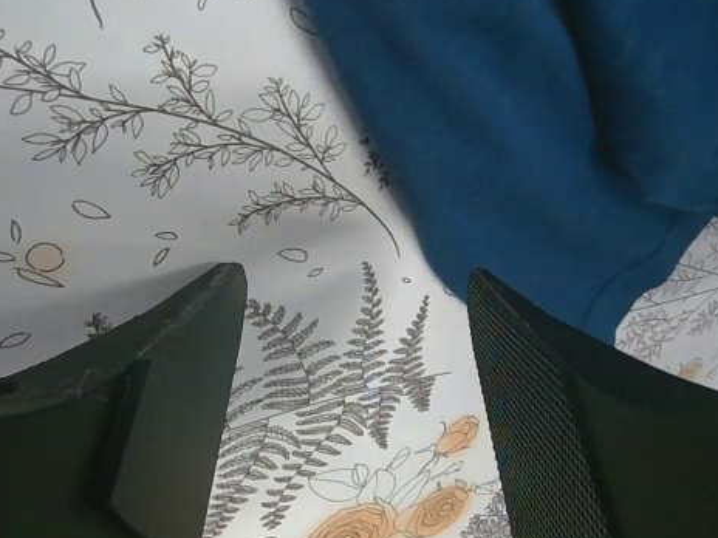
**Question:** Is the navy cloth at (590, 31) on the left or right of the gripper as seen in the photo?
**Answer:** In the photo, the navy cloth is found to the right of the gripper.

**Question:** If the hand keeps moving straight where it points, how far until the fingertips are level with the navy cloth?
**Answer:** The approach depth from the fingertips to the navy cloth is about 49 mm.

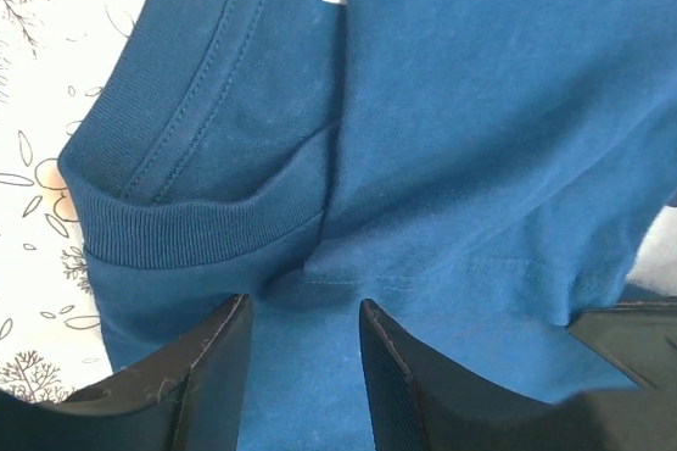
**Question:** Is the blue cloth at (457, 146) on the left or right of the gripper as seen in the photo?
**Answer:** In the photo, the blue cloth is found to the right of the gripper.

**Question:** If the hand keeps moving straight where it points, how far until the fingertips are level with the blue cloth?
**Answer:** The approach depth from the fingertips to the blue cloth is about 45 mm.

